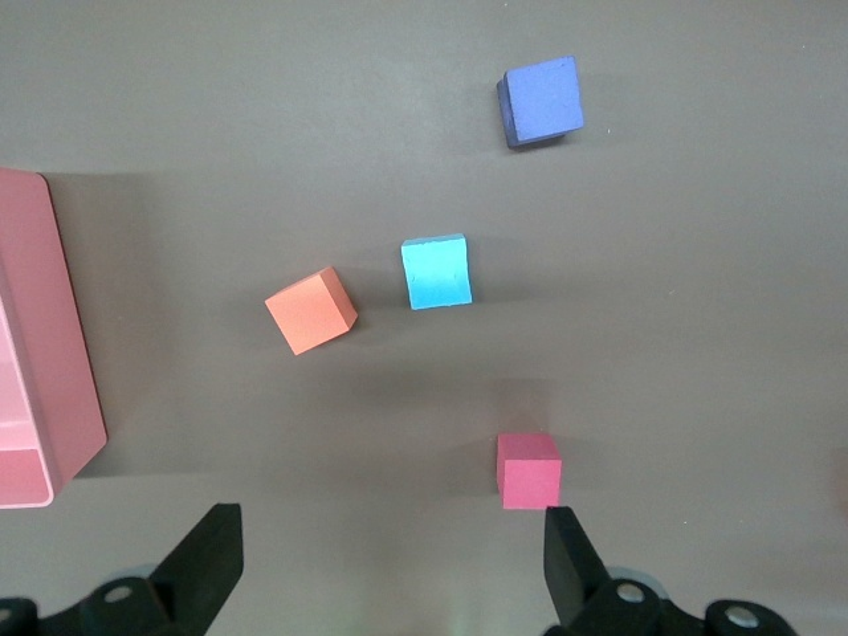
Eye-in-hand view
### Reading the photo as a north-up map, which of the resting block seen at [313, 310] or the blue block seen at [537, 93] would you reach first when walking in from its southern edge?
the resting block

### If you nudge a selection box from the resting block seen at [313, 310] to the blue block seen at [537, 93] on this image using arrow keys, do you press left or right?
right

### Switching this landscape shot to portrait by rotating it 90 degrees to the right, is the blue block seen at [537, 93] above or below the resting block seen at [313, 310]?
below

